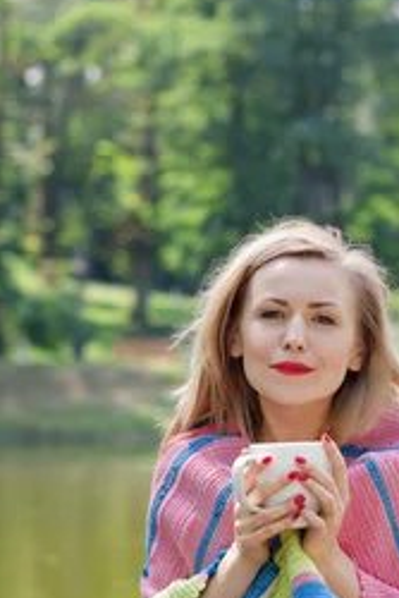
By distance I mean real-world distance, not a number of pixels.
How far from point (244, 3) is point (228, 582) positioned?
31.2m

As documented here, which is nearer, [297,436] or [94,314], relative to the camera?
[297,436]

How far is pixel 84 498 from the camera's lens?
54.1 feet

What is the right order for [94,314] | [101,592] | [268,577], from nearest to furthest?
[268,577]
[101,592]
[94,314]

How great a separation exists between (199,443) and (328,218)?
33.1m

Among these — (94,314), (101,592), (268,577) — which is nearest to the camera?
(268,577)

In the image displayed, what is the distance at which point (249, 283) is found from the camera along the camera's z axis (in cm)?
263

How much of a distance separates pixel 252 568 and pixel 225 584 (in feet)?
0.14

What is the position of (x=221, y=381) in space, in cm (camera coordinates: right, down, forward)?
(3, 11, 266)

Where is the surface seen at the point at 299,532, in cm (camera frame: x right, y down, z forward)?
(12, 29, 239)

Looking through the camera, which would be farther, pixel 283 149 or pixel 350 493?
pixel 283 149

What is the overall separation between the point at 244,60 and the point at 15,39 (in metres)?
4.01

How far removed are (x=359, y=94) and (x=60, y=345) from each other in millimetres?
6889

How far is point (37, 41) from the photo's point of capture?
3424 centimetres

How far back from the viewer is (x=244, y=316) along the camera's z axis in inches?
103

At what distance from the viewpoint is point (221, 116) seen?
3458cm

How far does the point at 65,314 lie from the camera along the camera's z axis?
3390cm

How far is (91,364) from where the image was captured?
2825 centimetres

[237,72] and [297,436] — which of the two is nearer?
[297,436]

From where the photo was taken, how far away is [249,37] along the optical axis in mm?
33353

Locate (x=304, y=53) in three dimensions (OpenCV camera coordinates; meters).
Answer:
(1.83, -4.25, 33.80)

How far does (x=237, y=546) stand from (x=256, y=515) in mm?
72

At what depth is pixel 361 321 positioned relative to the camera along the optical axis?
104 inches
